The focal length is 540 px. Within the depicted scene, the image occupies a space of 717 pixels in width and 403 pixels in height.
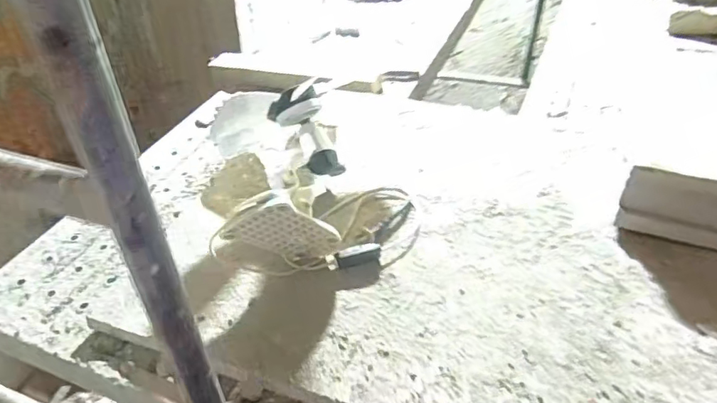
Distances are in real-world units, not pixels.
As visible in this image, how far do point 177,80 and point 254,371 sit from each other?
4.452ft

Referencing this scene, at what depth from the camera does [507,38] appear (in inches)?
90.94

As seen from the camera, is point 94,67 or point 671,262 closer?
point 94,67

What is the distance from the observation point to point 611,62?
3.912 ft

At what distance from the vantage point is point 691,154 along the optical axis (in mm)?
741

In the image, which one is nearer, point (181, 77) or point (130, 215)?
point (130, 215)

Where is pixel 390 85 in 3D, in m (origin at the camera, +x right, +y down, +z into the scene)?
(0.061, -0.237, 1.121)

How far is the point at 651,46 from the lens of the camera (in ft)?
3.975

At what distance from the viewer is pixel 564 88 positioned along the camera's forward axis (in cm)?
113.7

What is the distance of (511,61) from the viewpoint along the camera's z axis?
2.364 meters

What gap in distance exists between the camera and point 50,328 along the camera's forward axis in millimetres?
669

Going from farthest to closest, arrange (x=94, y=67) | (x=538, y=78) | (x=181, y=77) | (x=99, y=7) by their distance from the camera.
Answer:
(x=181, y=77)
(x=99, y=7)
(x=538, y=78)
(x=94, y=67)

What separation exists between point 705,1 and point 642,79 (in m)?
0.248

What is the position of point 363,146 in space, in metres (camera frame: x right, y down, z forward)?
(0.006, -0.091, 0.907)

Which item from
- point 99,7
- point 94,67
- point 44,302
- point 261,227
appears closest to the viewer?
point 94,67

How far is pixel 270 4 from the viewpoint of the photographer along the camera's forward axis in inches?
63.94

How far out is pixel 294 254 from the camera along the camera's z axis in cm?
70.3

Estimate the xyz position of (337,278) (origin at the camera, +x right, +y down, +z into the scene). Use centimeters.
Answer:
(-2.8, 9.7, 67.9)

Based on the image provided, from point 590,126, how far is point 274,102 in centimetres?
55.0

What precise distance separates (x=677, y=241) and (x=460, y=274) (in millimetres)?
268

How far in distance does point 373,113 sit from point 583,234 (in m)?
0.421

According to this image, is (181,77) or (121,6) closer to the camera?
(121,6)

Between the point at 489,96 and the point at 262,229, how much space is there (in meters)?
2.090
